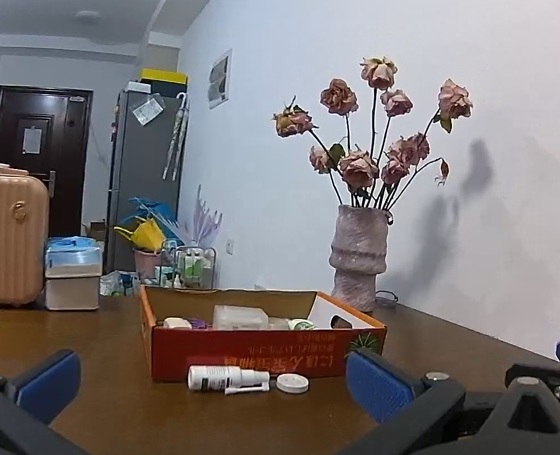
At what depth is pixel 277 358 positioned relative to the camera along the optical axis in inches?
20.19

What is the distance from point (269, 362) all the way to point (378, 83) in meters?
0.595

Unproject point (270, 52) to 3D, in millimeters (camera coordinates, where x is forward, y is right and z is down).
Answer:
(1973, -24, -874)

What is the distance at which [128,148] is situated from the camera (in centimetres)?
313.8

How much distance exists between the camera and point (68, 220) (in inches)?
177.21

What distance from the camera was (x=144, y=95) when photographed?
10.364ft

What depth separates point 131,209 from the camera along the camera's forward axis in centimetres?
315.6

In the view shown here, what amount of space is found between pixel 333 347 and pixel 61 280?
1.551 feet

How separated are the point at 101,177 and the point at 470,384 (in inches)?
189.44

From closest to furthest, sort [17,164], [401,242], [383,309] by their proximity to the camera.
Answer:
1. [383,309]
2. [401,242]
3. [17,164]

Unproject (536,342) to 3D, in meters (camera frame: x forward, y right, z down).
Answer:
(0.728, 0.542, 0.224)

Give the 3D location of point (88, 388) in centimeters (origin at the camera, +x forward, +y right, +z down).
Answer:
(41.4, -21.4, 18.3)

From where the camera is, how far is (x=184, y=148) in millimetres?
3296

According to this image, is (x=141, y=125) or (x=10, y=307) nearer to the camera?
(x=10, y=307)

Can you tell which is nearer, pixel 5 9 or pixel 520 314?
pixel 520 314

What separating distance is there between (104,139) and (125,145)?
5.801ft

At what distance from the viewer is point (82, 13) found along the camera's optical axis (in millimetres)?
3410

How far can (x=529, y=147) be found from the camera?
776 millimetres

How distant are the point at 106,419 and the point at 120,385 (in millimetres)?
81

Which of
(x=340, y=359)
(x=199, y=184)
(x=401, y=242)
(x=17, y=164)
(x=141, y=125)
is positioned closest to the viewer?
(x=340, y=359)

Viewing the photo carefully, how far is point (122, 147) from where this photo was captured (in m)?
3.113

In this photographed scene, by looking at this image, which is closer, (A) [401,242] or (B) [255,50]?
(A) [401,242]

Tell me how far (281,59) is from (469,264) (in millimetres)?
1349
